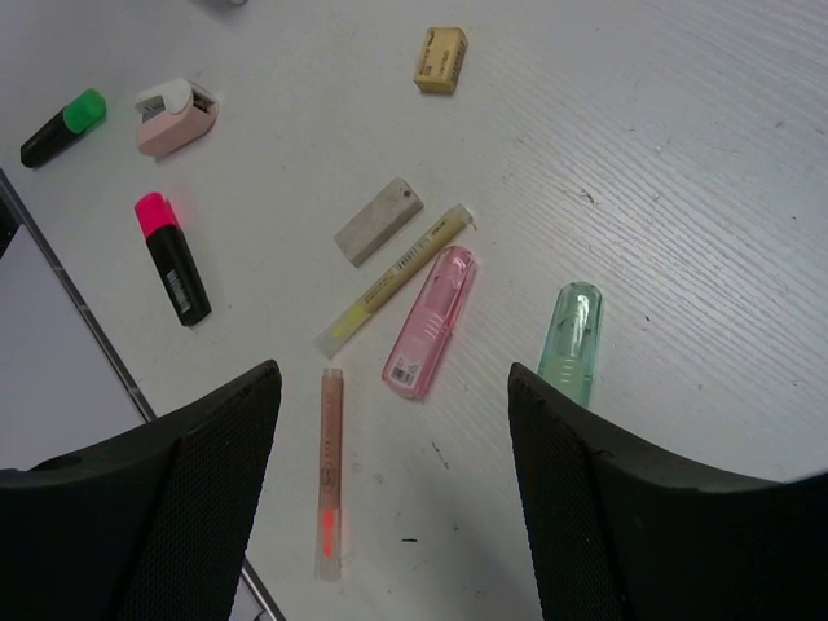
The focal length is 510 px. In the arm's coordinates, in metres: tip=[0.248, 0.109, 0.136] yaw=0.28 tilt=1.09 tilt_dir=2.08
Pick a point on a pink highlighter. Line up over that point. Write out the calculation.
Pink highlighter: at (415, 356)
Going straight down, the gripper lands at: (501, 384)
Error right in the image ≈ -0.042 m
Error up in the image ≈ 0.015 m
Image right, in the arm's axes = (cos(yaw), sin(yaw)) = (cos(0.28), sin(0.28)) = (0.961, 0.276)
Image up, in the arm's axes = (-sin(yaw), cos(yaw)) = (-0.276, 0.961)
Move = error right × image right + error up × image up = -0.042 × (0.961, 0.276) + 0.015 × (-0.276, 0.961) = (-0.045, 0.003) m
New position = tip + move = (0.248, 0.109) + (-0.045, 0.003) = (0.203, 0.112) m
Length of the move = √((-0.045)² + 0.003²) = 0.045 m
Lined up before the move (within 0.02 m)? 0.045 ≥ 0.02, so no
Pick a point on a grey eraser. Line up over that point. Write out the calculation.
Grey eraser: at (395, 206)
Going straight down, the gripper lands at: (501, 384)
Error right in the image ≈ -0.055 m
Error up in the image ≈ 0.101 m
Image right, in the arm's axes = (cos(yaw), sin(yaw)) = (cos(0.28), sin(0.28)) = (0.961, 0.276)
Image up, in the arm's axes = (-sin(yaw), cos(yaw)) = (-0.276, 0.961)
Move = error right × image right + error up × image up = -0.055 × (0.961, 0.276) + 0.101 × (-0.276, 0.961) = (-0.081, 0.082) m
New position = tip + move = (0.248, 0.109) + (-0.081, 0.082) = (0.167, 0.191) m
Length of the move = √((-0.081)² + 0.082²) = 0.115 m
Lined up before the move (within 0.02 m)? 0.115 ≥ 0.02, so no
